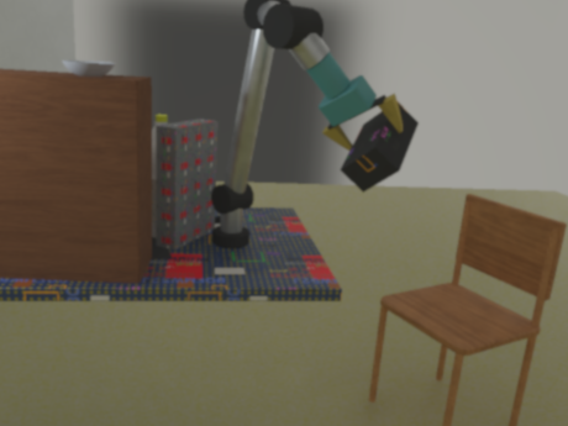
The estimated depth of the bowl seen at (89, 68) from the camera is 1.037m.
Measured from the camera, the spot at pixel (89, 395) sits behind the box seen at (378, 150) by 1.172m.
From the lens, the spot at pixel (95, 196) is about 1.074m away.
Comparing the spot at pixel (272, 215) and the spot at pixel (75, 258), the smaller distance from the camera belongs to the spot at pixel (75, 258).
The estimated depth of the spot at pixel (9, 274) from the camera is 1.108m.
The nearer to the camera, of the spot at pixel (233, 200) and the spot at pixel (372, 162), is the spot at pixel (372, 162).
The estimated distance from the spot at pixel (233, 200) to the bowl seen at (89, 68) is 0.461m.
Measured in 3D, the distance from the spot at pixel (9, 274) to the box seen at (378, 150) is 0.783m.
